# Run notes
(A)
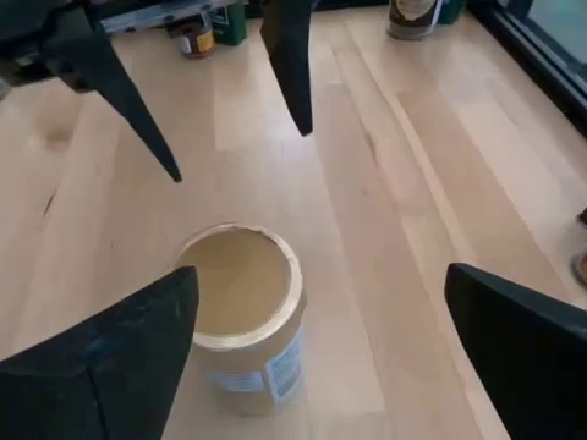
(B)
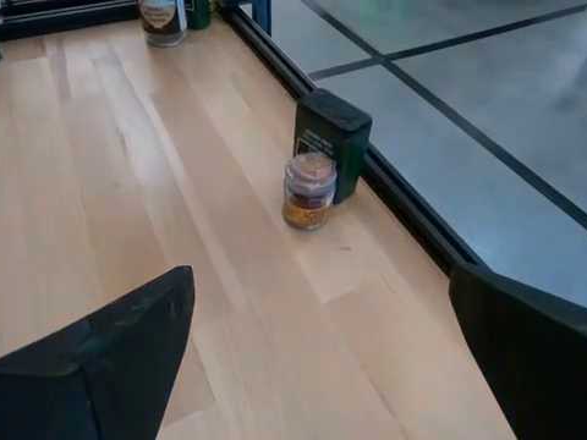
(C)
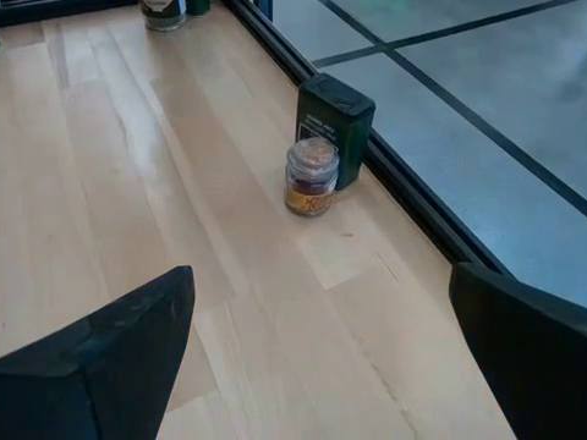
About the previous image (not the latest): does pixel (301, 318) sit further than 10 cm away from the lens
yes
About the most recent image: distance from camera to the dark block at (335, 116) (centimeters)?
approx. 30.2 cm
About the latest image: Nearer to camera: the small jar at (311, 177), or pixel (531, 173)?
the small jar at (311, 177)
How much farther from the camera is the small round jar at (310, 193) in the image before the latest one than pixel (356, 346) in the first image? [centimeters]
5.1 cm
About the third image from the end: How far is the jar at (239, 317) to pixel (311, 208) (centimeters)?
approx. 18.0 cm
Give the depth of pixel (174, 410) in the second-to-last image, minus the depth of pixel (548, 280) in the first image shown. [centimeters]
-4.1 cm
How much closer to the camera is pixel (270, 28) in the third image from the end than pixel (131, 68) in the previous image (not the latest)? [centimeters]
26.7 cm
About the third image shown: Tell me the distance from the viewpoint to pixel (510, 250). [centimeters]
approx. 138.5 cm
